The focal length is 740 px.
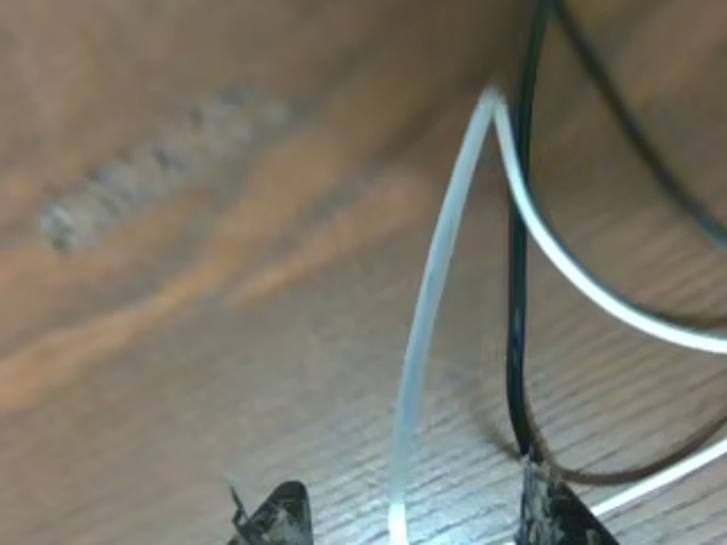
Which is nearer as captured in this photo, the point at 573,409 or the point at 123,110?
the point at 573,409

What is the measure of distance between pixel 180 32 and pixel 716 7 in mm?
141

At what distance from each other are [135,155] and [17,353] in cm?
6.9

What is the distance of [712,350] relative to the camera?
0.593 ft

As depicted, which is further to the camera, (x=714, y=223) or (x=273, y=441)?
(x=273, y=441)

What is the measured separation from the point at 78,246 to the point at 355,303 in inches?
3.28

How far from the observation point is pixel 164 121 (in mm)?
210

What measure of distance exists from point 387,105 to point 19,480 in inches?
6.10

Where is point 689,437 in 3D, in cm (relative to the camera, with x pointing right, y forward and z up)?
(8.3, 18.3, -4.2)

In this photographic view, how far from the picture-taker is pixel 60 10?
8.48 inches

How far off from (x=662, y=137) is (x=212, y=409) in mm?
141

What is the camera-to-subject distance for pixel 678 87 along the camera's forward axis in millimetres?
181

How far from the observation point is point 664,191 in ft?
0.60

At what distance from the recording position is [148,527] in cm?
21.5

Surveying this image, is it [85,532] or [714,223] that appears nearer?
[714,223]

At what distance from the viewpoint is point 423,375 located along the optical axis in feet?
0.65

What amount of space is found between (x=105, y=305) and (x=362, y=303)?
76 millimetres

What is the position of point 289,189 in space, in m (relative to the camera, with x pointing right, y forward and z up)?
(-0.020, 0.203, 0.022)

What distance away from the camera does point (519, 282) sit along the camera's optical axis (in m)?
0.19

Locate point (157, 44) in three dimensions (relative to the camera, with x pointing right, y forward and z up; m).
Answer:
(-0.057, 0.210, 0.064)

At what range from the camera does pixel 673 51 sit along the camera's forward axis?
181 millimetres
